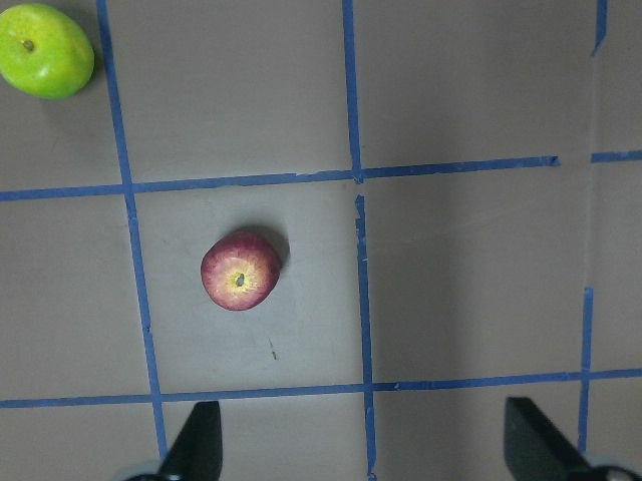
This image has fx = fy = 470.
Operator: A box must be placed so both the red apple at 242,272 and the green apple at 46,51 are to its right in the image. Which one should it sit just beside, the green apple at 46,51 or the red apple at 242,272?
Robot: the green apple
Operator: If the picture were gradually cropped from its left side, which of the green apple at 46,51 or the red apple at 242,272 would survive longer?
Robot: the red apple
